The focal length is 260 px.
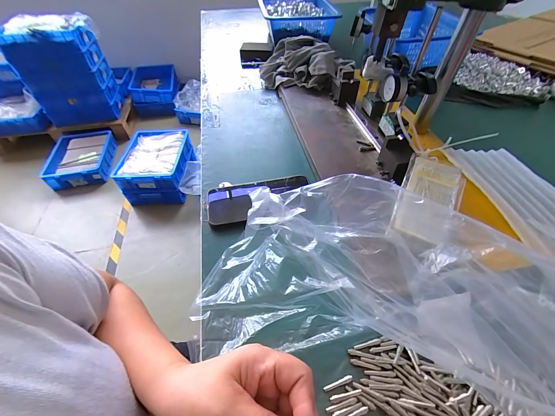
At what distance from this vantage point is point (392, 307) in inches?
10.68

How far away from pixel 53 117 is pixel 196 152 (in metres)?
1.126

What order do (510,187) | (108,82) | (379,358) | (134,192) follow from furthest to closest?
(108,82)
(134,192)
(510,187)
(379,358)

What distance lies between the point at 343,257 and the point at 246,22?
127.0cm

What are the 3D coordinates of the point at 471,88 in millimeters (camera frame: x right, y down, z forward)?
(467, -287, 623)

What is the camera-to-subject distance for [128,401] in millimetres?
211

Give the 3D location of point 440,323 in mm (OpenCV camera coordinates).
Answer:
(169, 119, 266)

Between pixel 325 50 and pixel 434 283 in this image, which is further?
pixel 325 50

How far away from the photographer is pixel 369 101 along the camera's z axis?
0.509 m

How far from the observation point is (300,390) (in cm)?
18.9

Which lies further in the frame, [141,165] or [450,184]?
[141,165]

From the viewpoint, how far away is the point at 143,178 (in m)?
1.341

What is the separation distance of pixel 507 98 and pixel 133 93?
91.83 inches

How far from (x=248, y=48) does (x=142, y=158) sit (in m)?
0.908

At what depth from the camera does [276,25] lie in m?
0.758

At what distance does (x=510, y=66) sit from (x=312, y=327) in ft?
2.637

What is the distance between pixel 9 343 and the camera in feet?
0.535

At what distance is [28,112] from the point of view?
181.0cm

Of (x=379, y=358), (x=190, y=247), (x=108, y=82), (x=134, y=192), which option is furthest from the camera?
(x=108, y=82)

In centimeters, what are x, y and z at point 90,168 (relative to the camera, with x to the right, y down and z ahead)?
(-113.1, -23.9, 160.7)

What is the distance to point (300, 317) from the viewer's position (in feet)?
0.923

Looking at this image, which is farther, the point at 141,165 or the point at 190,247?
the point at 141,165

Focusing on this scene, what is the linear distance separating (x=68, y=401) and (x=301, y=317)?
0.641 feet
